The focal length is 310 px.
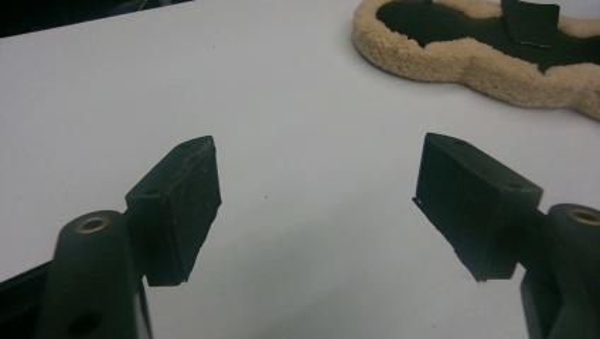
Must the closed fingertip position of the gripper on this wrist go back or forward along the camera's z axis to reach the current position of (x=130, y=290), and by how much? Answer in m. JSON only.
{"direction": "back", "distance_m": 0.052}

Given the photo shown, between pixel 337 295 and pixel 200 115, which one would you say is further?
pixel 200 115

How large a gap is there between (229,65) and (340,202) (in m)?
0.169

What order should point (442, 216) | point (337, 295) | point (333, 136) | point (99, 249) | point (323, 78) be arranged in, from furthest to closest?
point (323, 78) → point (333, 136) → point (337, 295) → point (442, 216) → point (99, 249)

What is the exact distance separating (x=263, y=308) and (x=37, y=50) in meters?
0.321

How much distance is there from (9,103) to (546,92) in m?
0.415

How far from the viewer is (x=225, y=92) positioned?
252mm

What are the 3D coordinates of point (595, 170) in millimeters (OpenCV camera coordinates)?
(206, 0, 214)

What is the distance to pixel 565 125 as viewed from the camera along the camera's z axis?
24.3 cm

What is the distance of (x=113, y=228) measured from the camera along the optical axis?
7.1cm

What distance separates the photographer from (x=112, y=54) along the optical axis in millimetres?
284

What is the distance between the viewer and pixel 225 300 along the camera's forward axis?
0.498ft

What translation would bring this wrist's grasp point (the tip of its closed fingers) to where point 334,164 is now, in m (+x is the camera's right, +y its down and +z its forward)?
(0.019, 0.001, 0.100)

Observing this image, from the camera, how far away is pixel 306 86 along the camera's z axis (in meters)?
0.261

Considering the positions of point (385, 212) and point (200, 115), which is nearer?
point (385, 212)

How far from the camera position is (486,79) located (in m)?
0.247

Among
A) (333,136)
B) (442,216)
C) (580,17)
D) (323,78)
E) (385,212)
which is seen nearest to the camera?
(442,216)

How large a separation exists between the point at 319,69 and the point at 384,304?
0.201 meters

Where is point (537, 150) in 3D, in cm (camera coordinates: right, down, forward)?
(17.4, -1.4, 22.4)

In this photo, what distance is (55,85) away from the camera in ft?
0.832

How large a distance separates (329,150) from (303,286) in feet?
0.313

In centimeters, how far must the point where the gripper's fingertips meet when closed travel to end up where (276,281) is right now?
8.2

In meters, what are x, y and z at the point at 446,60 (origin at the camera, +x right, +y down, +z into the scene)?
(0.119, -0.089, 0.248)

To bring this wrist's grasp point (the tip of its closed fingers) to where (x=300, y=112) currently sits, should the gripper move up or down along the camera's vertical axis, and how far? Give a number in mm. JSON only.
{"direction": "up", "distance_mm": 40}

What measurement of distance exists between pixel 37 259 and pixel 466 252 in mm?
204

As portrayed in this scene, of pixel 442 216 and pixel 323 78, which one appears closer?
pixel 442 216

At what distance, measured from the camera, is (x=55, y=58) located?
277 millimetres
